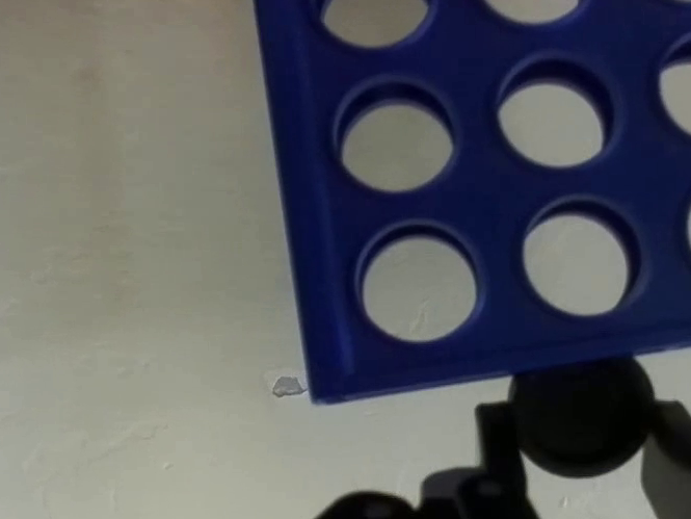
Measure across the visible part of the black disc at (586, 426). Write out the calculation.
Physical size ≈ 2.4 cm
Opposite edges: (576, 363), (594, 475)
Size in pixels = √((594 - 576)² + (475 - 363)²) = 113 px
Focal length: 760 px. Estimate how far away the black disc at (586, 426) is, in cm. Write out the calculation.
Distance = focal length · physical size / size in pixels = 760 · 2.4 / 113 = 16.1 cm
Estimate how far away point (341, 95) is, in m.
0.155
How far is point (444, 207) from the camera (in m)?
0.155
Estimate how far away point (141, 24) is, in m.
0.343
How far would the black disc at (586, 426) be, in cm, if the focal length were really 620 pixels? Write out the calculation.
Distance = focal length · physical size / size in pixels = 620 · 2.4 / 113 = 13.2 cm
